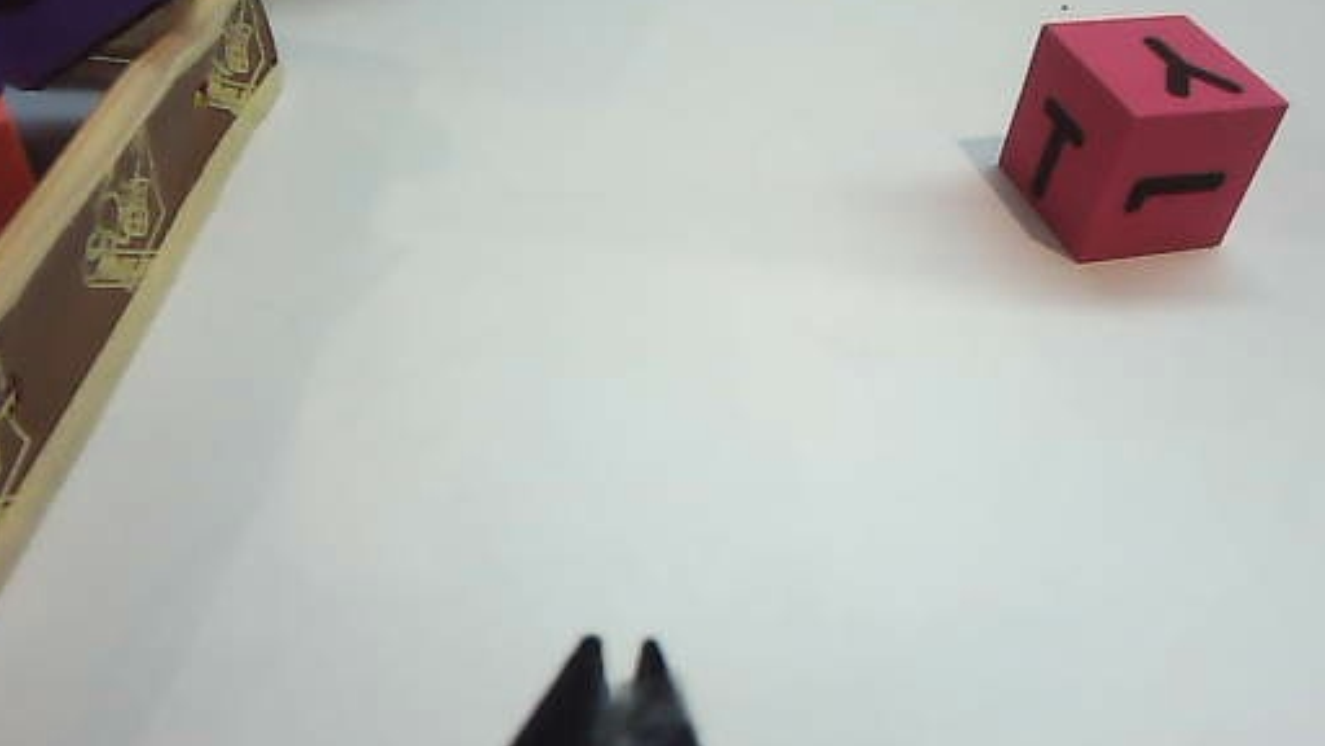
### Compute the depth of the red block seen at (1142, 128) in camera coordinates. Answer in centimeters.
31.1 centimeters

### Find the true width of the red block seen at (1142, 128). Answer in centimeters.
6.9 centimeters

